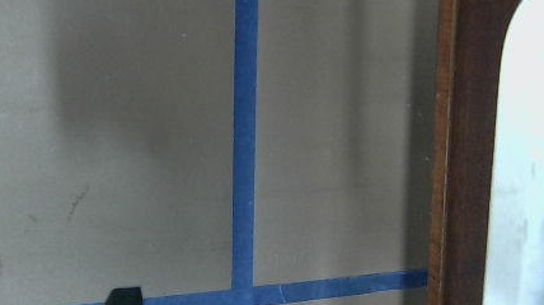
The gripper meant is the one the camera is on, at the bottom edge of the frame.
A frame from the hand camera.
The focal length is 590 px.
Q: Left or right of the gripper: the white handle at (533,162)?
A: right
Q: Up or down, going by the wrist camera, to point the end effector at the white handle at (533,162)?
A: up
